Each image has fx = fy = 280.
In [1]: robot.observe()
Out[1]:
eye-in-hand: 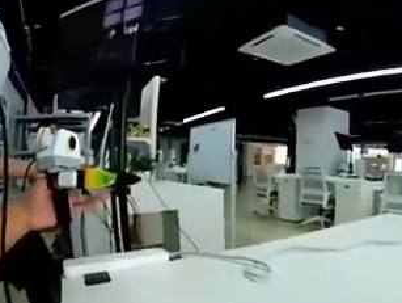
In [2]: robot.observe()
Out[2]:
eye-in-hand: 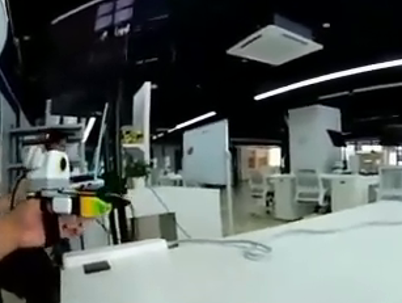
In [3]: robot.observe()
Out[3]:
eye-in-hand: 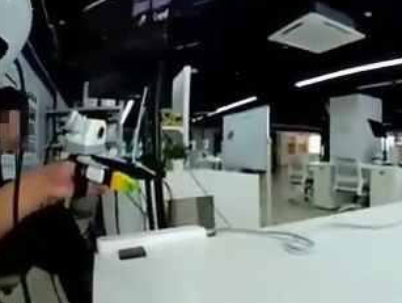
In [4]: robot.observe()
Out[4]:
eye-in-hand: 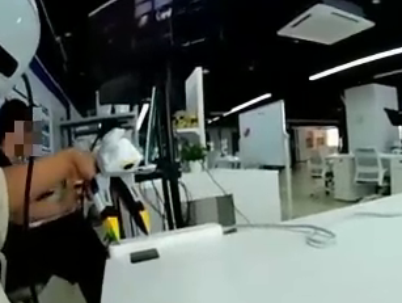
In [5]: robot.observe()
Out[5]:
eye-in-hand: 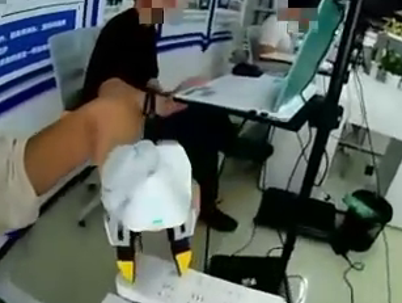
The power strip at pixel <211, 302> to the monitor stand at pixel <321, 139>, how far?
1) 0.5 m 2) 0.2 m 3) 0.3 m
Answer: 1
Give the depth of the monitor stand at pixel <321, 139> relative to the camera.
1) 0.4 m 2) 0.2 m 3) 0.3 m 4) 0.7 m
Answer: 4
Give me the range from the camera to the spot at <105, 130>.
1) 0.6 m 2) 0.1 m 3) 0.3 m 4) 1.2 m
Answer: 3
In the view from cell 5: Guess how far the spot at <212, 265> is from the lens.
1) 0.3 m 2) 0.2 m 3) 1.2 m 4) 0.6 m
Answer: 3
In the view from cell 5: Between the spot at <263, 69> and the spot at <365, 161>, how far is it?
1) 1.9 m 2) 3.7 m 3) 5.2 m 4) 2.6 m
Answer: 1
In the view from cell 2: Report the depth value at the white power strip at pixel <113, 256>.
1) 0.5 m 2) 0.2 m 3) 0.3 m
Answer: 1
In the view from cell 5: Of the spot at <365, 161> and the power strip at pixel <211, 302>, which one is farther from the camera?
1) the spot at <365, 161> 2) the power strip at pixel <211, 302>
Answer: 1
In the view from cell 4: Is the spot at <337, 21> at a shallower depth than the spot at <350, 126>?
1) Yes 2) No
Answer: 1
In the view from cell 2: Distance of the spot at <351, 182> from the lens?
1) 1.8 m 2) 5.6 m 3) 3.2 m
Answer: 3
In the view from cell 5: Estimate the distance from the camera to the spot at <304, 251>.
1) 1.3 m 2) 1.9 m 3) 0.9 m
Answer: 1
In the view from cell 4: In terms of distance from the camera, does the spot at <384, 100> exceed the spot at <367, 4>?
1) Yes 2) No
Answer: 1
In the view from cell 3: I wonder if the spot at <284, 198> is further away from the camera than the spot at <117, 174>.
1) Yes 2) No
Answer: 1
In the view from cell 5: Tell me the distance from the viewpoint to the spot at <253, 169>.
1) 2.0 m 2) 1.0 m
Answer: 1
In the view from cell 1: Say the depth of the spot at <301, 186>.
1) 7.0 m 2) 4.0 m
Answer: 2
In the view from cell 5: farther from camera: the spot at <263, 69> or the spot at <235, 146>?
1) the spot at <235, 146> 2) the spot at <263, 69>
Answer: 1
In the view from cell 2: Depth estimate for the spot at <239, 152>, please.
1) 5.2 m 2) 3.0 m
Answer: 1
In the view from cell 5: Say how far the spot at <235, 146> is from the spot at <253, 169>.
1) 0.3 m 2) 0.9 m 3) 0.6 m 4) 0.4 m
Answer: 3
